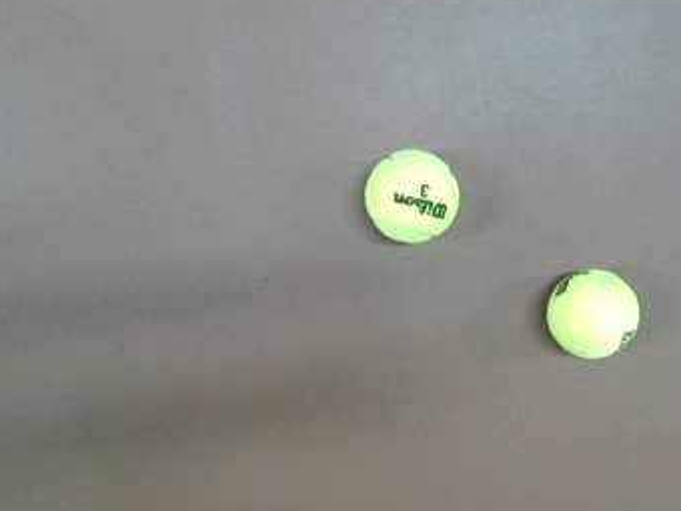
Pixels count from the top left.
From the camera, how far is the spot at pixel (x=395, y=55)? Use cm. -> 59.2 centimeters.
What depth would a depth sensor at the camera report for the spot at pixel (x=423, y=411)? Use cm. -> 63.1 centimeters.
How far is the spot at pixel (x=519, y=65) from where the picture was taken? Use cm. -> 58.6 centimeters.
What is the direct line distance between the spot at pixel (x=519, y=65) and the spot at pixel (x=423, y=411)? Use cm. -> 28.6 centimeters.
